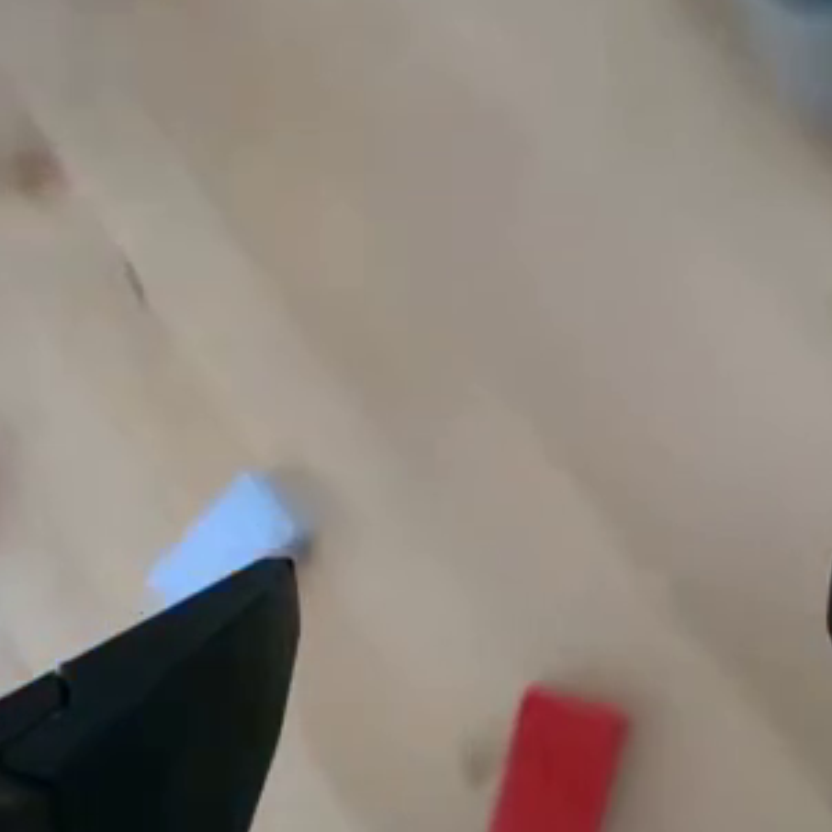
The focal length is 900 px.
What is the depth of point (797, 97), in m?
0.297
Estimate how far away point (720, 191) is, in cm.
31.8
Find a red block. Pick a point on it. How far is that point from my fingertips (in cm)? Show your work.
Where the fingertips would meet: pixel (579, 602), depth ≈ 10.9 cm
Red block: pixel (566, 747), depth ≈ 29.2 cm
Forward = object depth − fingertip depth = 29.2 − 10.9 = 18.3 cm
Right of the fingertips ≈ 1.3 cm
Down from the fingertips ≈ 7.9 cm
Distance = √(forward² + right² + down²) = √(18.3² + 1.3² + 7.9²) = 20.0 cm
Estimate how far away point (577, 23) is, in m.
0.345
